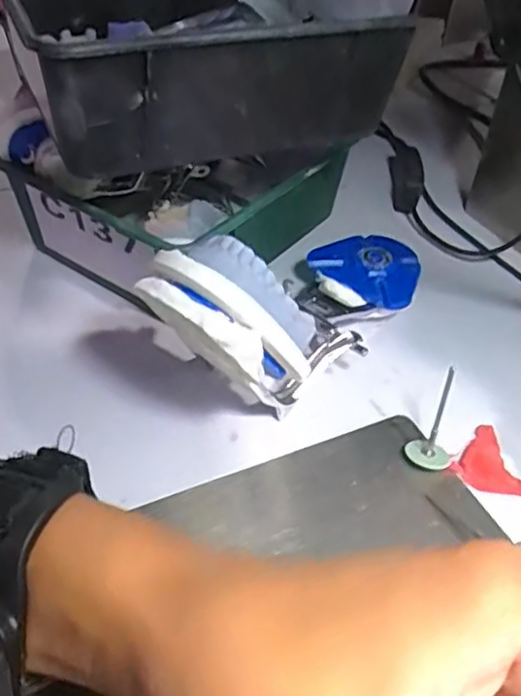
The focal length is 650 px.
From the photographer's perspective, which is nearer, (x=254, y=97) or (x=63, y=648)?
(x=63, y=648)

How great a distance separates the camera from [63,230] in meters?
0.39

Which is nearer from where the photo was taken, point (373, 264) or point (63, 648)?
point (63, 648)

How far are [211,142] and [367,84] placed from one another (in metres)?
0.08

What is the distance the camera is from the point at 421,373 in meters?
0.34

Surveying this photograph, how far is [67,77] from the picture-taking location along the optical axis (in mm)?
234

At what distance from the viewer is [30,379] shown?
338 millimetres

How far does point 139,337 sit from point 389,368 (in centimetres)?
13.6

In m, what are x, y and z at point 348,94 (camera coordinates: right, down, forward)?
(0.040, -0.116, 0.291)

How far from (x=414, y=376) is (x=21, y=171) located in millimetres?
245

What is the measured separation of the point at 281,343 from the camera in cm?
25.0

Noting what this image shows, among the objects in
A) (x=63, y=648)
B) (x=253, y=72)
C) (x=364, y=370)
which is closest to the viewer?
(x=63, y=648)

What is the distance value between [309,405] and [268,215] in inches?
4.32

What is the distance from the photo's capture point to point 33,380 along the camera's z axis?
33.8 cm

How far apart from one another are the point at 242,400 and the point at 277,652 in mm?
195

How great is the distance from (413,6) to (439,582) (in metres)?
0.25

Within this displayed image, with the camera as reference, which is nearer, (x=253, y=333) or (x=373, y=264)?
(x=253, y=333)

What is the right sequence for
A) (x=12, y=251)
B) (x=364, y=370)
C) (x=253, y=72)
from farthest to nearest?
(x=12, y=251) > (x=364, y=370) > (x=253, y=72)

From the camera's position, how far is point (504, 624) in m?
0.13

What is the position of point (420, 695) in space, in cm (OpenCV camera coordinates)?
(3.1, 6.6, 12.8)

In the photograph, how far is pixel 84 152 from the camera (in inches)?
10.23

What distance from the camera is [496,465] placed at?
0.982ft

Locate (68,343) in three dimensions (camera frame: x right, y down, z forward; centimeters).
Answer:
(-10.4, -0.3, 34.6)
